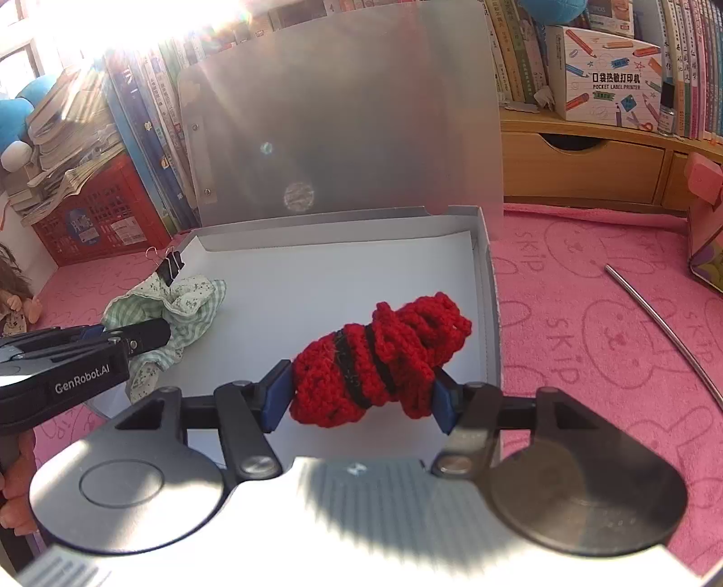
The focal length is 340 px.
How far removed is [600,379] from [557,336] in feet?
0.14

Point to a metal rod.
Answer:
[664,325]

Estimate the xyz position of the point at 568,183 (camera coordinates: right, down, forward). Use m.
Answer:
(0.203, -0.104, 0.269)

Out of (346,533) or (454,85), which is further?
(454,85)

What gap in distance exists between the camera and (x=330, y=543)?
0.04m

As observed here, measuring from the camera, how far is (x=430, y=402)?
107mm

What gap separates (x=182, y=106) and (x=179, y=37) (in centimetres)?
8.9

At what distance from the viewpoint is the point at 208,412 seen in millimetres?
81

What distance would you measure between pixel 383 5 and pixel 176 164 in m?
0.29

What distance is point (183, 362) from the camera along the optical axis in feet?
0.80

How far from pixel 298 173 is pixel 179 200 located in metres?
0.19

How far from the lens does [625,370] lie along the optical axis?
0.16 metres

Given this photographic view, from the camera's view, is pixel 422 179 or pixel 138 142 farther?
pixel 138 142

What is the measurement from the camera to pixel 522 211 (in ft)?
0.97

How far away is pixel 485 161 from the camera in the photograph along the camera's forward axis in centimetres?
24.7

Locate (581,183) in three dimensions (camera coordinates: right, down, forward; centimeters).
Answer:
(21.6, -10.4, 26.4)

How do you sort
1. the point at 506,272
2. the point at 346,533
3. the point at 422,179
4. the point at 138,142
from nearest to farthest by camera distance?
1. the point at 346,533
2. the point at 506,272
3. the point at 422,179
4. the point at 138,142

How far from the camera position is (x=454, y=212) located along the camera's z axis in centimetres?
26.4

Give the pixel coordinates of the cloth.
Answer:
(181,298)
